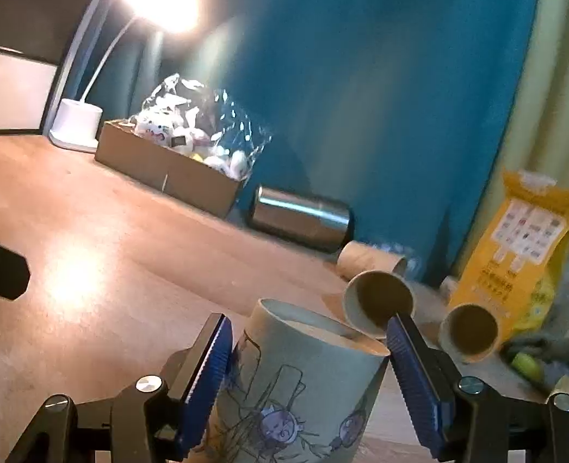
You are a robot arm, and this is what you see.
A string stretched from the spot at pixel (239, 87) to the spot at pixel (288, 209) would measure 245 millimeters.
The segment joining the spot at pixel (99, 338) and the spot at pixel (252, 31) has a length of 549 millimeters.
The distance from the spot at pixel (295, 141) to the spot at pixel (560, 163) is 544 millimeters.
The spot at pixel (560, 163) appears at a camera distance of 498 millimeters.
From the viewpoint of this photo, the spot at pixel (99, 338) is 176 millimeters away.
